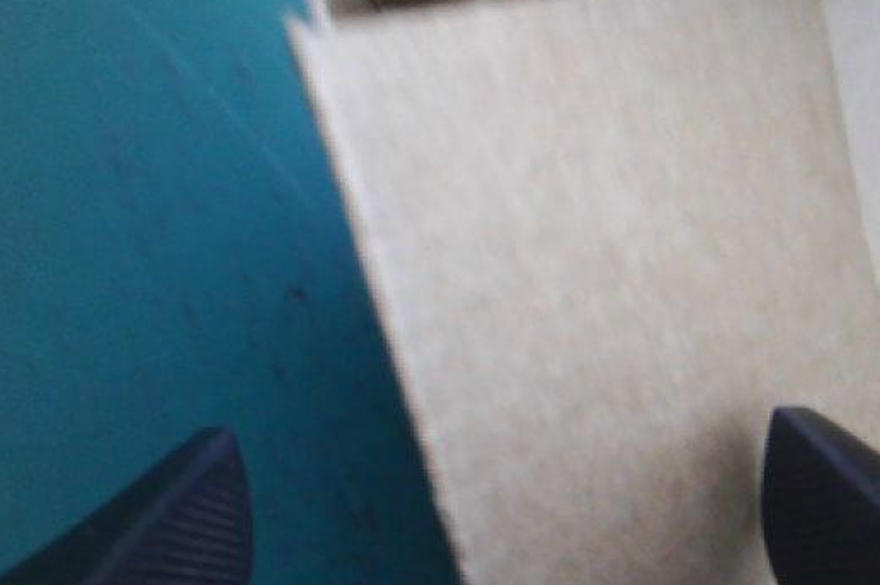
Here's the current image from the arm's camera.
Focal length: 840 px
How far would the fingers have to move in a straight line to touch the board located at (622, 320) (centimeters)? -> 2.9 cm.
